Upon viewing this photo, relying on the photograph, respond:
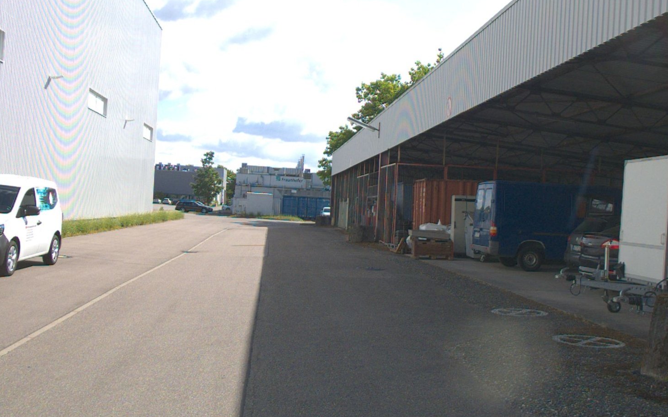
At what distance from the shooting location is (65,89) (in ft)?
107

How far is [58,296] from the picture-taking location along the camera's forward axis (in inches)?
456

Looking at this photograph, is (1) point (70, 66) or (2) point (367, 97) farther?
(2) point (367, 97)

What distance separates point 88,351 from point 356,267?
11.8 m

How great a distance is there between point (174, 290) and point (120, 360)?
5878mm

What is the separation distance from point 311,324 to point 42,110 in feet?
77.3

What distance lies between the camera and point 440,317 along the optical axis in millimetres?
10545

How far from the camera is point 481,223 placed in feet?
68.3

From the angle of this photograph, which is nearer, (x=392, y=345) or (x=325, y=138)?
(x=392, y=345)

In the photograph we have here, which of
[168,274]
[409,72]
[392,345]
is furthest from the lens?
[409,72]

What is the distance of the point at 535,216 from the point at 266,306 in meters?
10.7

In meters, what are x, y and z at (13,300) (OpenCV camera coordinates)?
(-4.75, 1.30, 10.76)

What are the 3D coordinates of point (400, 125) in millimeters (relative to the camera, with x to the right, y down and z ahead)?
(2540, -3007, 28280)

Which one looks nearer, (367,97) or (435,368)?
(435,368)

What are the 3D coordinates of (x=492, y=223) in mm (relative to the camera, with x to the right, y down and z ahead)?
(4216, 374, 19818)

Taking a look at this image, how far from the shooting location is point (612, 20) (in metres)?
10.8

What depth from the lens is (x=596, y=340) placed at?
29.9 ft

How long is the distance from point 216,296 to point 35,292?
2.88m

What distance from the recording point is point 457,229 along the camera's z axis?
24.4m

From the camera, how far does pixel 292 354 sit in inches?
310

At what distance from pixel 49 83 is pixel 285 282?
20.0 m

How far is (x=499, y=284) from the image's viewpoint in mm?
15301

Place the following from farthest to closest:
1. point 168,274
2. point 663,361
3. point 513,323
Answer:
point 168,274, point 513,323, point 663,361
